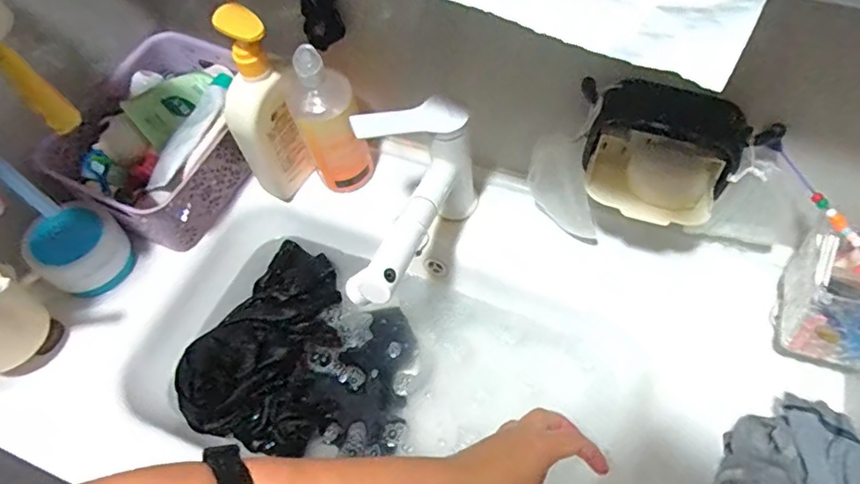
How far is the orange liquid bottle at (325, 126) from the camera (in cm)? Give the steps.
Endpoints: (297, 48), (361, 187)
Actual size ≈ 16.7 cm
Size in the image = √((361 − 297)² + (187 − 48)²) = 153 px
Focal length ≈ 570 px
Depth = focal length × actual size ÷ size in the image = 570 × 16.7 ÷ 153 = 62.2 cm
